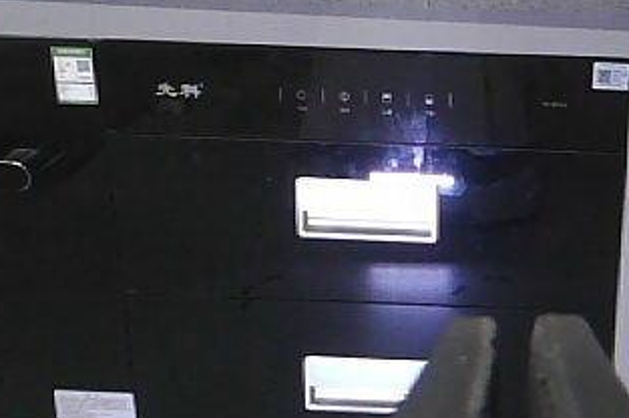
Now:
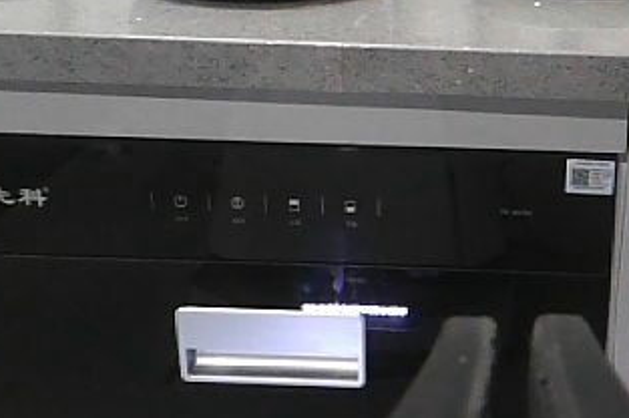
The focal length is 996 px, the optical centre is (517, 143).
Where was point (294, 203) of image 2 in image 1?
[387, 97]
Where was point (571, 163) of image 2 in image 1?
[597, 66]
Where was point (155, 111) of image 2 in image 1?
[286, 24]
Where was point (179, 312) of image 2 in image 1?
[298, 181]
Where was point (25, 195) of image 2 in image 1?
[185, 89]
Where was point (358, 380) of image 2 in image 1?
[432, 237]
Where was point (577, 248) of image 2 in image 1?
[601, 132]
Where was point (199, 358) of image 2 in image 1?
[311, 219]
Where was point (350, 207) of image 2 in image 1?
[429, 100]
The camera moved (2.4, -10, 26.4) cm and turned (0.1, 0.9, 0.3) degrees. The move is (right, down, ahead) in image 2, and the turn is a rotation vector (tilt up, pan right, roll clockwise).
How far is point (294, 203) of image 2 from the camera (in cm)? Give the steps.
In image 1: (387, 97)
Lens distortion: small
Without the rotation = (387, 97) rotated by (-0.1, -0.9, -0.3) degrees = (371, 99)
Parallax in y = 99 − 203 = -104 px
Pixels from centre = 99 − 143 = -44 px
Depth = (focal length × move down − pixels from centre × move ahead) ÷ parallax = (996 × (-10) − (-44) × 26.4) ÷ (-104) = (-9960 − (-1161.6)) ÷ (-104) = -8798.4 ÷ (-104) = 84.6 cm
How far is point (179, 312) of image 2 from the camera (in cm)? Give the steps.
In image 1: (298, 181)
Lens distortion: small
Without the rotation = (298, 181) rotated by (-0.1, -0.9, -0.3) degrees = (282, 184)
Parallax in y = 184 − 312 = -128 px
Pixels from centre = 184 − 143 = 41 px
Depth = (focal length × move down − pixels from centre × move ahead) ÷ parallax = (996 × (-10) − 41 × 26.4) ÷ (-128) = (-9960 − 1082.4) ÷ (-128) = -11042.4 ÷ (-128) = 86.3 cm
